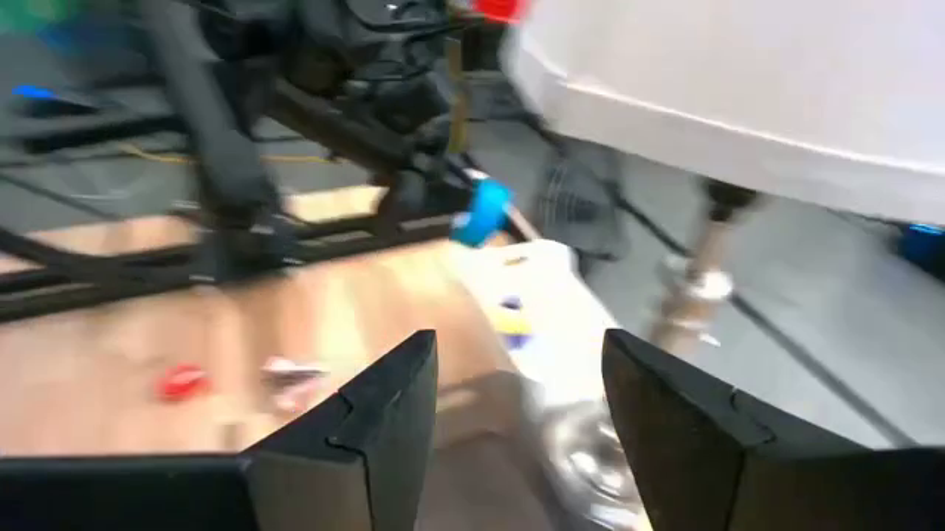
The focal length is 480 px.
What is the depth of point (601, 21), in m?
0.15
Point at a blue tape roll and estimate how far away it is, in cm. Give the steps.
Position in the image: (480, 223)
Opposite edges: (466, 245), (501, 185)
Span in the image = √((501 - 466)² + (245 - 185)²) = 69 px
Actual span ≈ 6.4 cm
Distance from the camera = focal length · actual span / span in the image = 480 · 6.4 / 69 = 44.5 cm
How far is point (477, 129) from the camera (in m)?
3.10
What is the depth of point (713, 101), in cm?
13.6
